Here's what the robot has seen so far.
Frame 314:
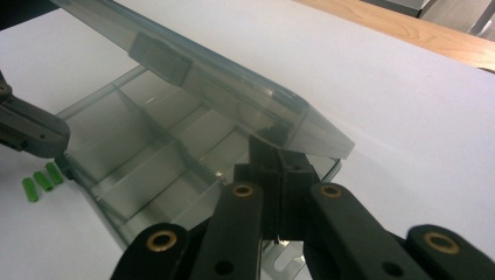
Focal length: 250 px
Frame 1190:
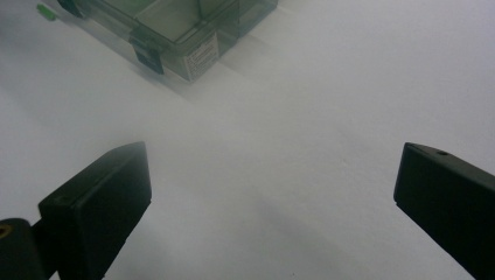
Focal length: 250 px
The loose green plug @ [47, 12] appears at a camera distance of 24.9 cm.
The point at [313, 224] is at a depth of 16.0 cm.
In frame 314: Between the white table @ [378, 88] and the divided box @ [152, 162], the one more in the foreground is the divided box.
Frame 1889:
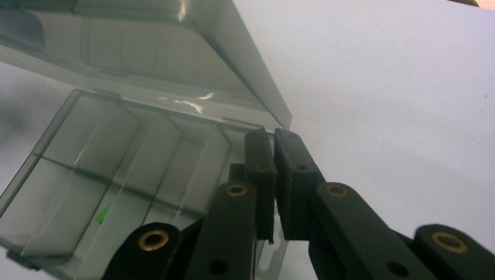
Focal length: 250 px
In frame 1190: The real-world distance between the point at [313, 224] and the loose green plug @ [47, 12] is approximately 31.3 cm.
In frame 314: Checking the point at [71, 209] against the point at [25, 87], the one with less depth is the point at [71, 209].
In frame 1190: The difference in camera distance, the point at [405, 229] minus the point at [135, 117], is -3.9 cm.
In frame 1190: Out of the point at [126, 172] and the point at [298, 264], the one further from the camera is the point at [298, 264].
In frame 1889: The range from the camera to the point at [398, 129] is 19.6 cm.
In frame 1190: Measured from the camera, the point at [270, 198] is 16.7 cm away.
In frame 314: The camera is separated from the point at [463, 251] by 5.4 cm.
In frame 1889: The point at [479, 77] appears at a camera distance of 20.1 cm.
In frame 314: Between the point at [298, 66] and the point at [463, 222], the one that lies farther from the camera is the point at [298, 66].
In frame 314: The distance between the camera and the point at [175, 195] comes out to 20.3 cm.
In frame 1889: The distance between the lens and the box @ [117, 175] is 22.3 cm.
